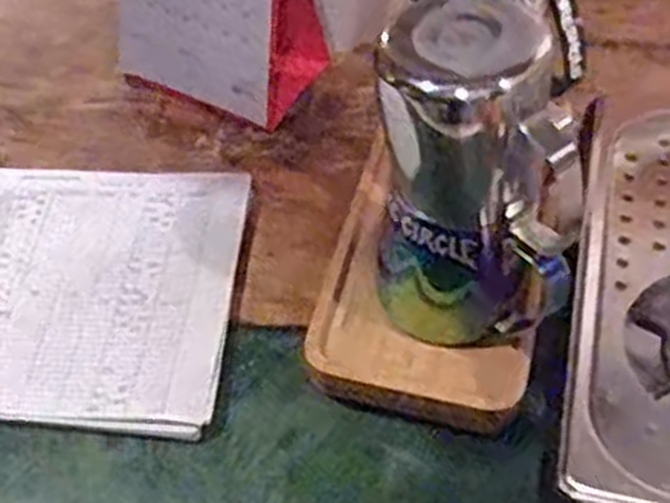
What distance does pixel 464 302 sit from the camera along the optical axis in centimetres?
57.7

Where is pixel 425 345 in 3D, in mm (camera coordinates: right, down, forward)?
(55, 58, 585)

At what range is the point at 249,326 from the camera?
62.6 cm

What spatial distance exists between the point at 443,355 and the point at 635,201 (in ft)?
0.563

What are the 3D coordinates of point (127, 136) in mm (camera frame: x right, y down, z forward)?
(-171, -95, 759)

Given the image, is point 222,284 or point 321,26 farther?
point 321,26

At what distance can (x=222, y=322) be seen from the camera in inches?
24.55

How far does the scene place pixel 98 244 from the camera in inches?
26.25

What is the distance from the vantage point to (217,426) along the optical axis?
58.2 centimetres

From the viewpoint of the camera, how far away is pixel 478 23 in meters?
0.515

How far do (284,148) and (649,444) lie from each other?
360mm

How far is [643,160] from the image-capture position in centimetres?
65.1

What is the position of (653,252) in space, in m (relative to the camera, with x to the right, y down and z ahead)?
(0.202, 0.000, 0.608)

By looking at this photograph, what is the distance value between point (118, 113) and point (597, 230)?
0.401m

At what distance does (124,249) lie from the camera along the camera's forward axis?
0.662 m

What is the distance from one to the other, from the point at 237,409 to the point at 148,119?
0.294 m

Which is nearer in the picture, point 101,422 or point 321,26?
point 101,422

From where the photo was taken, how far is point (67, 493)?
0.570m

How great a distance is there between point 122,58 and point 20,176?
138 mm

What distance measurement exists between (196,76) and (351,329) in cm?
27.0
